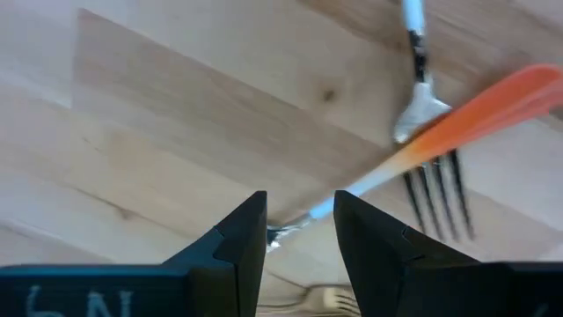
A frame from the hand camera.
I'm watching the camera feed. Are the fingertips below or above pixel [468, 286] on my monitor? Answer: Above.
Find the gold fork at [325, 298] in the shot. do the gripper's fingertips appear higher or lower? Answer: Higher.
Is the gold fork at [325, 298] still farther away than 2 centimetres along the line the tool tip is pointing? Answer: Yes.
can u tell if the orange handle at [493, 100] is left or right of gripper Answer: right
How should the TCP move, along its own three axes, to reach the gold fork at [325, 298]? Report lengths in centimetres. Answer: 1.6 right / 8.2 down / 3.2 forward
